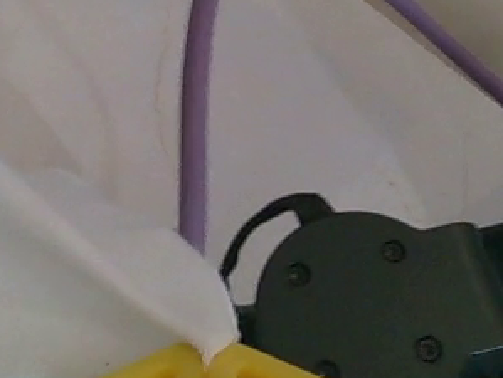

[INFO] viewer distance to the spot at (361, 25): 61.6 centimeters
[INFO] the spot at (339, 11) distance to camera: 61.4 centimeters
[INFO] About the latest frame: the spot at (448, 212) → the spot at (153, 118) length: 24.8 centimeters
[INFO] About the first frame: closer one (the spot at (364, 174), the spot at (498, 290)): the spot at (498, 290)
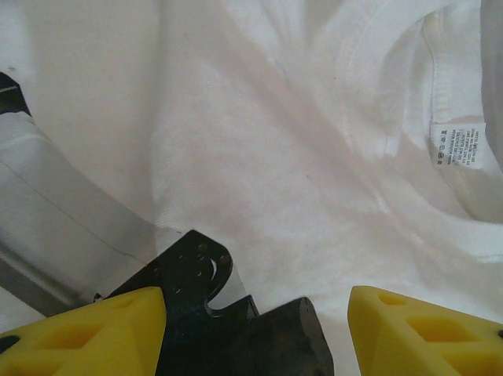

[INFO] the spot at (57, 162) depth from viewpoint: 11.8 centimeters
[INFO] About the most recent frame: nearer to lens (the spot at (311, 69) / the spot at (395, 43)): the spot at (311, 69)
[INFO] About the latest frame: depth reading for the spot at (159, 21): 14.1 centimeters
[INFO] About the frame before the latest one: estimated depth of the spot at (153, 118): 45.9 centimeters
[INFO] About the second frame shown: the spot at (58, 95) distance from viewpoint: 12.1 centimeters
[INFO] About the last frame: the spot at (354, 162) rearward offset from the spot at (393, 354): 11.2 centimeters
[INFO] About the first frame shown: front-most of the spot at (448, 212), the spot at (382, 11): the spot at (448, 212)
